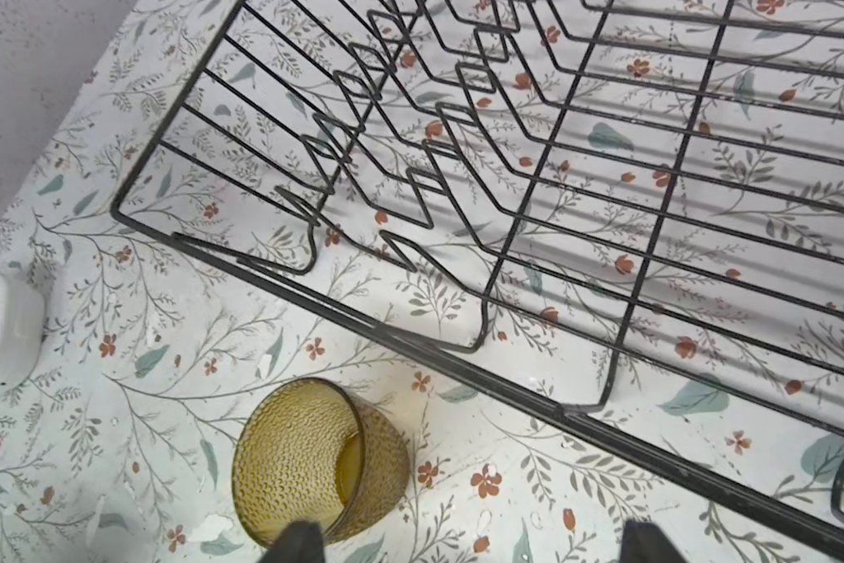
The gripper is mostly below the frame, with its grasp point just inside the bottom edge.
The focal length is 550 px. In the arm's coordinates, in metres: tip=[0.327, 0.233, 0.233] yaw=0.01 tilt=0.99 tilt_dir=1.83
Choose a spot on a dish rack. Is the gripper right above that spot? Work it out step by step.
Dish rack: at (783, 139)
Where the gripper would land: (626, 558)
Offset right in the image ≈ 0.116 m
Offset up in the image ≈ 0.207 m
Image right, in the arm's axes = (cos(yaw), sin(yaw)) = (cos(0.01), sin(0.01)) = (1.000, 0.010)
Image up, in the arm's axes = (-sin(yaw), cos(yaw)) = (-0.010, 1.000)
Move = offset right × image right + offset up × image up = 0.116 × (1.000, 0.010) + 0.207 × (-0.010, 1.000) = (0.114, 0.208) m
Goal = tip + move = (0.327, 0.233) + (0.114, 0.208) = (0.441, 0.441) m
Distance to move = √(0.114² + 0.208²) = 0.237 m
Lined up (within 0.02 m)? 0.237 ≥ 0.02, so no
